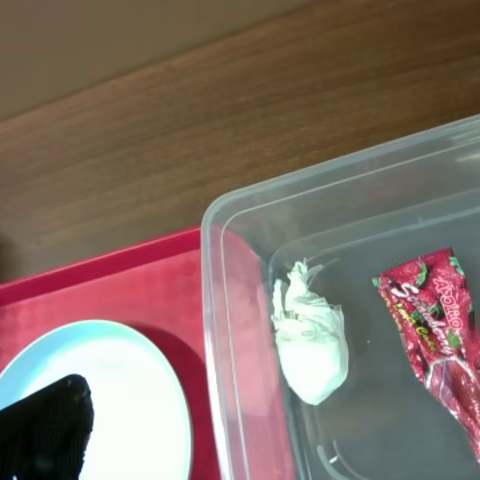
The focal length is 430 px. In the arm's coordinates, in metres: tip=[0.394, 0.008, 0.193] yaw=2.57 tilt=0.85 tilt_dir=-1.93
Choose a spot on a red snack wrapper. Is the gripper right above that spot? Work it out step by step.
Red snack wrapper: at (423, 287)
Where the gripper would land: (371, 412)
Gap right in the picture ≈ 0.038 m
Gap up in the picture ≈ 0.076 m
Picture right, in the arm's axes = (cos(yaw), sin(yaw)) = (cos(2.57), sin(2.57)) = (-0.841, 0.541)
Picture up, in the arm's axes = (-sin(yaw), cos(yaw)) = (-0.541, -0.841)
Move = gap right × picture right + gap up × picture up = 0.038 × (-0.841, 0.541) + 0.076 × (-0.541, -0.841) = (-0.073, -0.043) m
New position = tip + move = (0.394, 0.008) + (-0.073, -0.043) = (0.321, -0.035) m
Length of the move = √((-0.073)² + (-0.043)²) = 0.085 m
Lined up (within 0.02 m)? 0.085 ≥ 0.02, so no
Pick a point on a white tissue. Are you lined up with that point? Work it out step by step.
White tissue: at (307, 319)
Where the gripper would land: (371, 412)
Gap right in the picture ≈ -0.035 m
Gap up in the picture ≈ 0.055 m
Picture right, in the arm's axes = (cos(yaw), sin(yaw)) = (cos(2.57), sin(2.57)) = (-0.841, 0.541)
Picture up, in the arm's axes = (-sin(yaw), cos(yaw)) = (-0.541, -0.841)
Move = gap right × picture right + gap up × picture up = -0.035 × (-0.841, 0.541) + 0.055 × (-0.541, -0.841) = (0.000, -0.065) m
New position = tip + move = (0.394, 0.008) + (0.000, -0.065) = (0.394, -0.057) m
Length of the move = √(0.000² + (-0.065)²) = 0.065 m
Lined up (within 0.02 m)? 0.065 ≥ 0.02, so no
